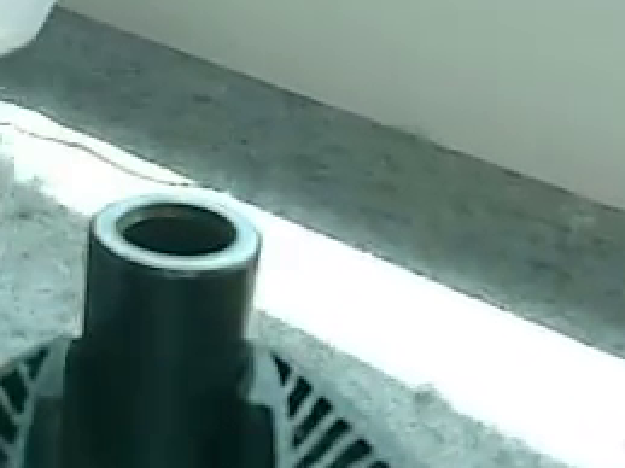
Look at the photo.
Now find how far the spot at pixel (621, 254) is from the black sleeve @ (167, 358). 36.7 centimetres
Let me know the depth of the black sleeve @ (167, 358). 11.4 centimetres
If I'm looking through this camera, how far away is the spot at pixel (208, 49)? 55.3 centimetres
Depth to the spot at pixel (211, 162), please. 46.4 centimetres
